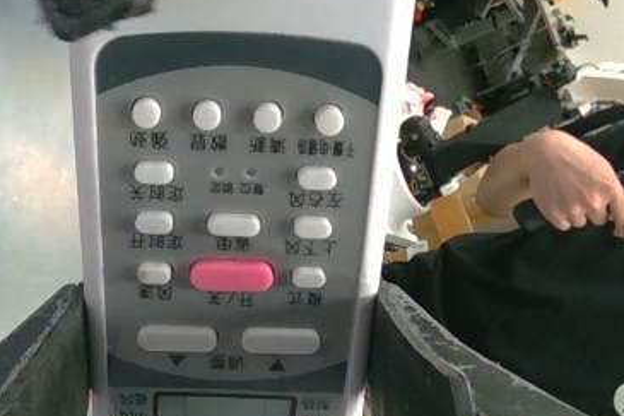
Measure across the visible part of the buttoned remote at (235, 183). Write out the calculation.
Real size ≈ 5.2 cm
Endpoints: (78, 166), (387, 201)
Size in the image = √((387 − 78)² + (201 − 166)²) = 311 px
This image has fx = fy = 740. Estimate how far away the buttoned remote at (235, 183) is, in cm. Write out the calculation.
Depth = focal length × real size ÷ size in the image = 740 × 5.2 ÷ 311 = 12.4 cm
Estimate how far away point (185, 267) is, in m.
0.129
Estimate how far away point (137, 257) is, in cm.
12.8
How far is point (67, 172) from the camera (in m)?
0.581
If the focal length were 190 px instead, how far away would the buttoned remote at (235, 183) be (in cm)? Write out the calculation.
Depth = focal length × real size ÷ size in the image = 190 × 5.2 ÷ 311 = 3.2 cm
